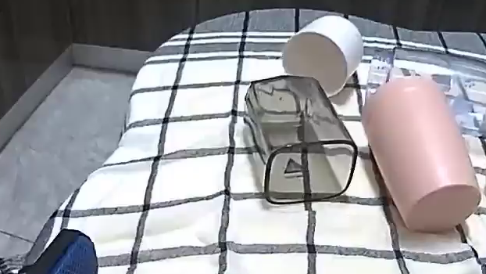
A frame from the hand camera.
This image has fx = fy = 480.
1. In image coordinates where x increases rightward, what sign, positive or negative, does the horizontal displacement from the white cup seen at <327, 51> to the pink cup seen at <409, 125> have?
positive
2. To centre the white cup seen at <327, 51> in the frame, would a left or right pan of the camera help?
right
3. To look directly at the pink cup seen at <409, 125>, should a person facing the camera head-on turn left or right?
left
